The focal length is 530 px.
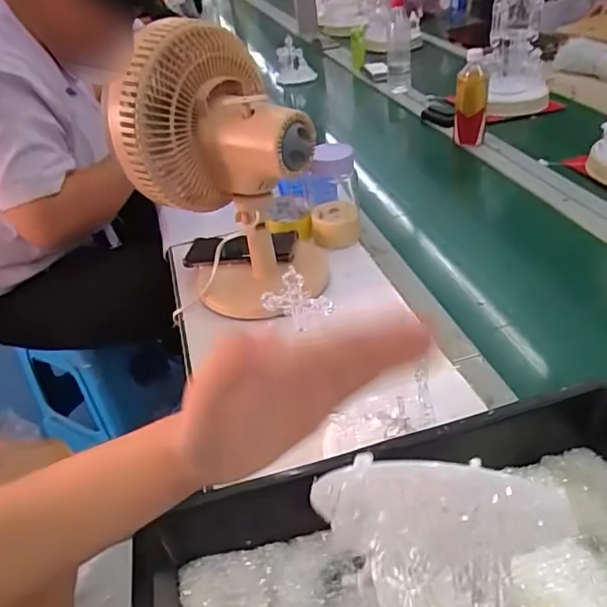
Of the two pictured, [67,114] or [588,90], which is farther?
[588,90]

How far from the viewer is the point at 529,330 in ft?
4.635

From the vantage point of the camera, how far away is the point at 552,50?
1664 mm

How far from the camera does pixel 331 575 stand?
429mm

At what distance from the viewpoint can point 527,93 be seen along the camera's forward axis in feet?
4.293

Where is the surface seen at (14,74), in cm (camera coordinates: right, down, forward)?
(-42.8, -33.9, 83.2)

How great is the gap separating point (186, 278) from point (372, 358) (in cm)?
51.9

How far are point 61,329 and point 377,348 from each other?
2.945ft

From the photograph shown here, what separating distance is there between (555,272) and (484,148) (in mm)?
424

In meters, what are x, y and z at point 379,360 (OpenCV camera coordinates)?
(0.049, 0.037, 0.340)

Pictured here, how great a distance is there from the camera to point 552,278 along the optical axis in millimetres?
1350

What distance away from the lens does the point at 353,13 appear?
236.6 cm

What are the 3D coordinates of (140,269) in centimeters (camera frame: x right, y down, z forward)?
(-30.6, -6.3, 102.9)

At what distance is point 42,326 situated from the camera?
1061mm

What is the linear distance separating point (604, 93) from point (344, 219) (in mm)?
1082

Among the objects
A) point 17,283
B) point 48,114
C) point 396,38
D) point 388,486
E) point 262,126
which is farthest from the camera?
point 396,38

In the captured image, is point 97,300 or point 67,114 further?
point 97,300

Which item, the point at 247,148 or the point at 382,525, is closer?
the point at 382,525

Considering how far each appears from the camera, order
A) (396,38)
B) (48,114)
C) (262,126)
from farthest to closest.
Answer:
(396,38) > (48,114) > (262,126)

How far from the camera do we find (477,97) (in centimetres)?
106.3

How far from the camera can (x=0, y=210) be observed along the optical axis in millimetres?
884

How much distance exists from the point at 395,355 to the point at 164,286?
762 millimetres

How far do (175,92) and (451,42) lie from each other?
67.33 inches
